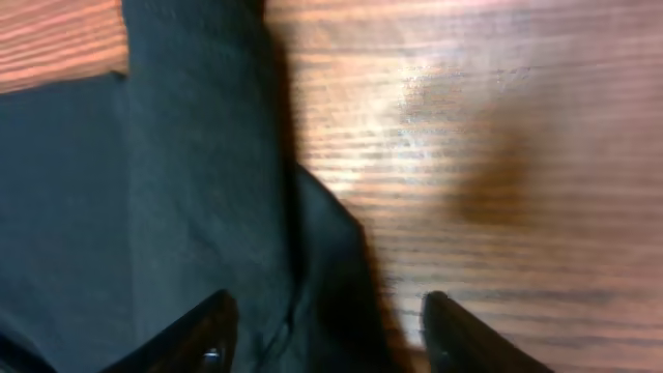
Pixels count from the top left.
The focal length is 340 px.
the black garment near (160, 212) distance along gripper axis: 5.3 cm
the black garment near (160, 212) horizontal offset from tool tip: left: 7.2 cm
